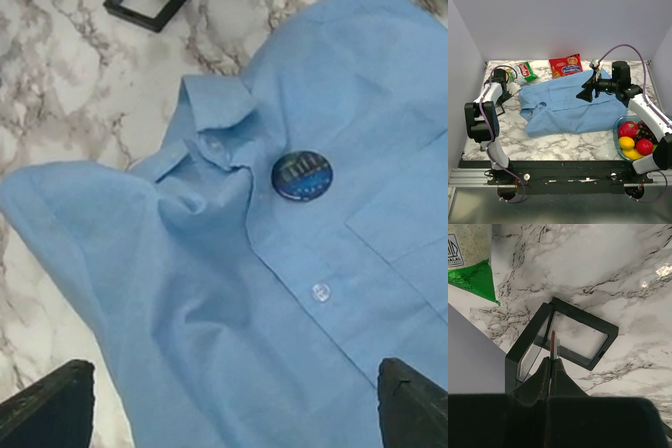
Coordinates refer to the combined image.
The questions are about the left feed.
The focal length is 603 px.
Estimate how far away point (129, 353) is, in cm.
34.4
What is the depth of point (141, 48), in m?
0.545
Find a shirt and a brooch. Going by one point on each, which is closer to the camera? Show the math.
Shirt: at (408, 277), depth ≈ 37.9 cm
Brooch: at (301, 174), depth ≈ 43.4 cm
Comparison: 37.9 < 43.4
Closer: shirt
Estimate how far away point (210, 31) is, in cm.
53.2
